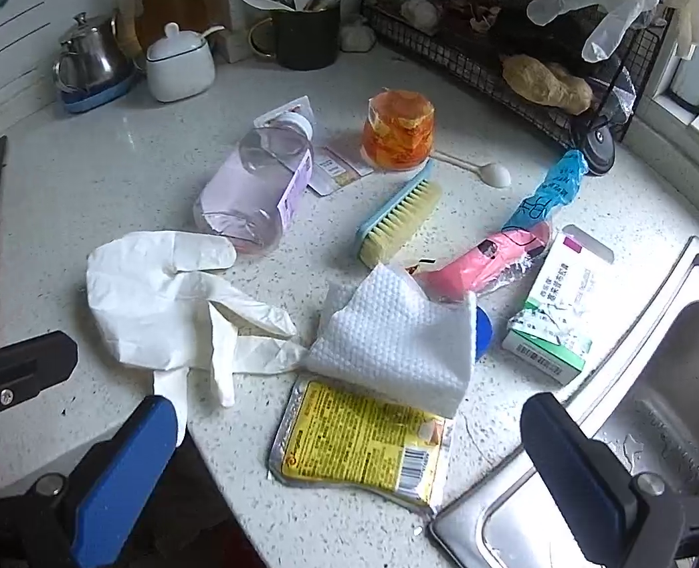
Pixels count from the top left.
Prompt: how much deeper in the frame is the orange jar at <400, 129> than the pink wrapper at <481, 263>
Response: How much farther the orange jar at <400, 129> is than the pink wrapper at <481, 263> from the camera: 6.7 cm.

Prompt: How far off is the blue wrapper at <548, 190> from whoever took this picture?
Response: The camera is separated from the blue wrapper at <548, 190> by 30.5 cm.

Prompt: how far is it the torn green-and-white carton at <555, 310> to the white paper towel at <393, 336>
Response: The real-world distance between the torn green-and-white carton at <555, 310> and the white paper towel at <393, 336> is approximately 11.8 cm.

Prompt: Identify the one closer to the camera: the point at <269, 93> or the torn green-and-white carton at <555, 310>.
Response: Checking the point at <269, 93> against the torn green-and-white carton at <555, 310>, the one with less depth is the torn green-and-white carton at <555, 310>.

Prompt: Camera-to-scrub brush at <400, 217> range?
Response: Along the camera's viewing axis, the scrub brush at <400, 217> is 29.2 cm out.

Prompt: Estimate the distance between the camera and the white sugar pot at <180, 67>.
Response: Along the camera's viewing axis, the white sugar pot at <180, 67> is 40.9 cm out.

Prompt: Between the flat yellow packet at <360, 440> and the steel teapot at <93, 53>, which is at greater depth?
Response: Ranking the flat yellow packet at <360, 440> and the steel teapot at <93, 53> by depth, the farther comes out as the steel teapot.

